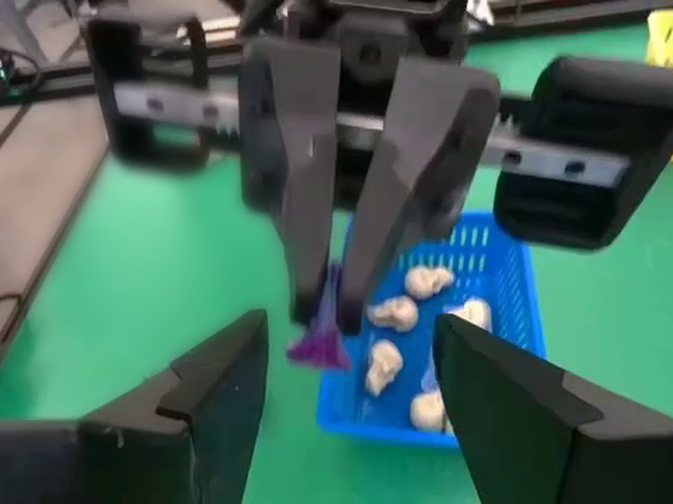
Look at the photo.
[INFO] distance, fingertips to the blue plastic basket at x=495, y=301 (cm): 22
